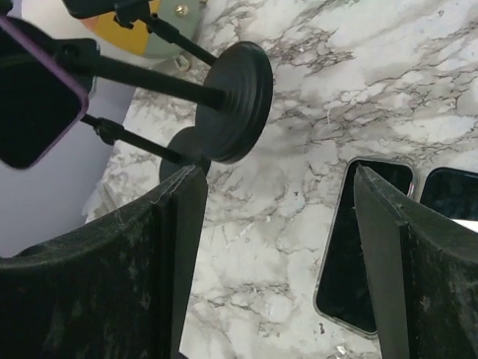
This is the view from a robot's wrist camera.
Operator: Give me the depth of the purple phone located at (30,102). [mm]
Robot: 227 mm.
Operator: does the gripper need to shift left to line up with the purple phone located at (30,102)
Robot: Yes.
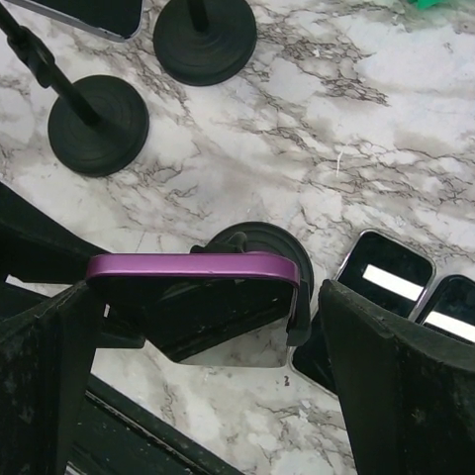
Operator: Give me the depth of the dark stand located at (204,39). [mm]
Robot: 399 mm.
Operator: does the gripper need to shift left to line up with the dark stand located at (204,39)
Robot: Yes.
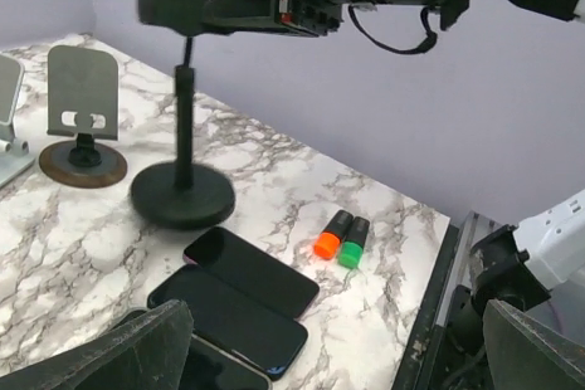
Operator: Give me the depth of the phone located at (247,268). [mm]
Robot: 548 mm.
Operator: does the gripper need to shift left to line up with the phone located at (247,268)
Robot: Yes.
